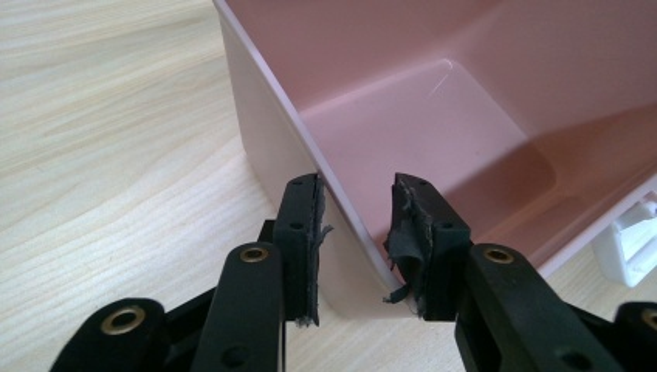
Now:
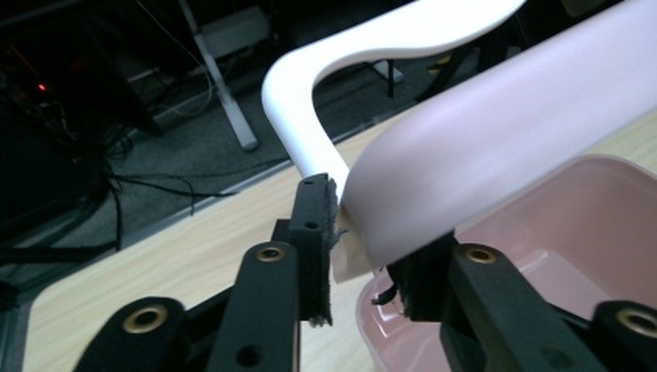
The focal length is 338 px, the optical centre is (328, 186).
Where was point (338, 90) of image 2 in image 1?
out of view
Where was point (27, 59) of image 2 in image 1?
out of view
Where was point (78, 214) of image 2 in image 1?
out of view
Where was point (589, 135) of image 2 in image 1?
out of view
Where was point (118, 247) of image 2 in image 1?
out of view
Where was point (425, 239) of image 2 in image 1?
moved
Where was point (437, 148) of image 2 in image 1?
out of view
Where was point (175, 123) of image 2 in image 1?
out of view
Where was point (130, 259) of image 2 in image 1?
out of view
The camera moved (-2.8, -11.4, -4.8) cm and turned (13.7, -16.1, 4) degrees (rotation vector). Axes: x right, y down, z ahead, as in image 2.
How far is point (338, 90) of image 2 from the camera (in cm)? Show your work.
In image 1: out of view, so can't triangulate
Depth by eye ≈ 161.8 cm
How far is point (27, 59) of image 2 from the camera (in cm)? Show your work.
In image 1: out of view, so can't triangulate
Depth by eye ≈ 137.5 cm
